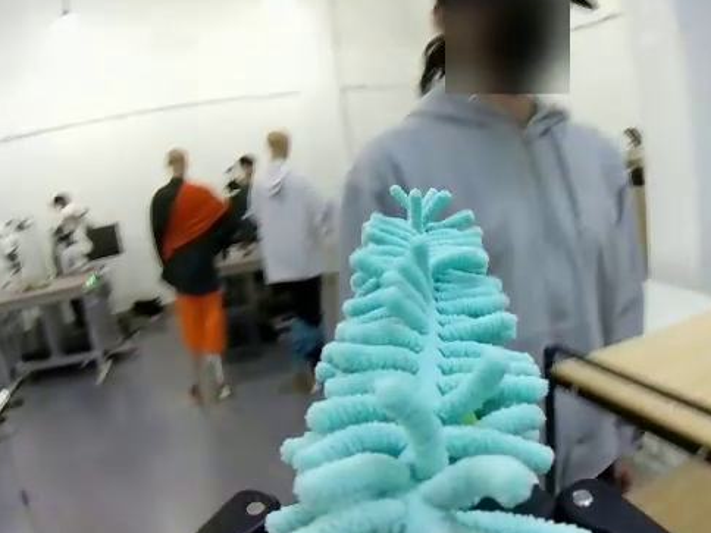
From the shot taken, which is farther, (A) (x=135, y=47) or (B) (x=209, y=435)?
(A) (x=135, y=47)

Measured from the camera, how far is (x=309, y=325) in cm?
351.5

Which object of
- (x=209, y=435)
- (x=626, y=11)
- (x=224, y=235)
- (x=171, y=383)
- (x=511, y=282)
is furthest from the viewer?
(x=171, y=383)

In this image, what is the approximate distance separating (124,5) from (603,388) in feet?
21.923

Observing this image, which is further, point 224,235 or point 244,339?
point 244,339

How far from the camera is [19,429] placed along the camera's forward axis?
128.54 inches

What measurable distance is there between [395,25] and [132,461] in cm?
614.2

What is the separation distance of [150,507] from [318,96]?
5411 millimetres

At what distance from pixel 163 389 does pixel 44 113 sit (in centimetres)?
377.0

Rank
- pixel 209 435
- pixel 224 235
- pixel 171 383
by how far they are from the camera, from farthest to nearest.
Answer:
pixel 171 383
pixel 224 235
pixel 209 435

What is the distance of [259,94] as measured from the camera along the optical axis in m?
6.232

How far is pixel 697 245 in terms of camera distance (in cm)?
172.8

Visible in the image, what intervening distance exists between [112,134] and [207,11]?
1863mm

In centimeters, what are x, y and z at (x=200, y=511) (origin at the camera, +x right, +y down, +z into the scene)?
(-74.2, 114.4, 225.1)

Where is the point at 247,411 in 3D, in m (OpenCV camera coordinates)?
(-0.706, 0.936, 3.317)

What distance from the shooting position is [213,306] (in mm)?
3486

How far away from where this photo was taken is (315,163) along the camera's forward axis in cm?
668.9

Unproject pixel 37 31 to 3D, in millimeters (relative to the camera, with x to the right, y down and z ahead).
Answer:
(-3796, -2771, 5082)

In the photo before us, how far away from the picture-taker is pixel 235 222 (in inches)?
137.80

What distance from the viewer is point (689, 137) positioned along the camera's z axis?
65.23 inches

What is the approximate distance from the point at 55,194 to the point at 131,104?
1369mm

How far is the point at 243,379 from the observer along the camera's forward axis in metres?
3.873

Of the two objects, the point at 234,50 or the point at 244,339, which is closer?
the point at 244,339
